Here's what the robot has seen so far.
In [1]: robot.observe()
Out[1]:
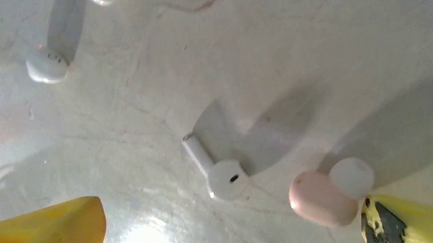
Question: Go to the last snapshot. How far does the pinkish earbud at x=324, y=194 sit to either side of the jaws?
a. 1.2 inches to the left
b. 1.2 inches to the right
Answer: b. 1.2 inches to the right

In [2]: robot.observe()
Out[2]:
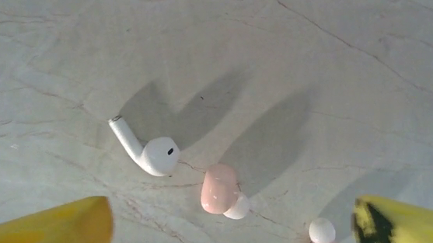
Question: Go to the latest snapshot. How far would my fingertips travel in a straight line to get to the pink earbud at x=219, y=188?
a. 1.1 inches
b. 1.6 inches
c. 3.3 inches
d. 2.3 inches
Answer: b. 1.6 inches

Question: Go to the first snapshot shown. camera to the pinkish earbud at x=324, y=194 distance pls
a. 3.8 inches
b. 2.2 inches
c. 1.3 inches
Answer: a. 3.8 inches

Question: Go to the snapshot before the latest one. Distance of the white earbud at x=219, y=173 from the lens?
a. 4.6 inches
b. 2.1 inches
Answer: a. 4.6 inches

